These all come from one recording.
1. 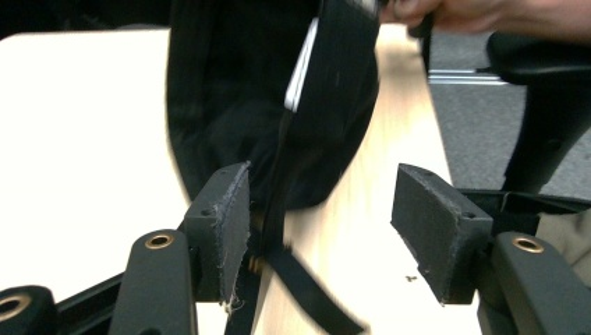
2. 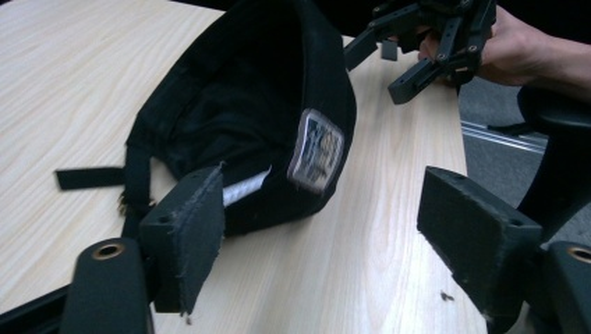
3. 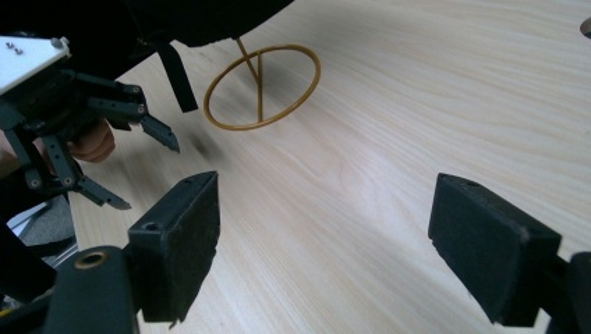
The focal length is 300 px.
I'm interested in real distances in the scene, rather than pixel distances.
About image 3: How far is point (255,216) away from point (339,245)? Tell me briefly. 0.082 meters
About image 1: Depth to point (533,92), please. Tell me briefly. It's about 0.364 meters away.
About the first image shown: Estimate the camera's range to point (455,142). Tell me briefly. Looks like 1.092 meters.
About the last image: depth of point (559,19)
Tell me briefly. It's roughly 0.292 meters from the lens.
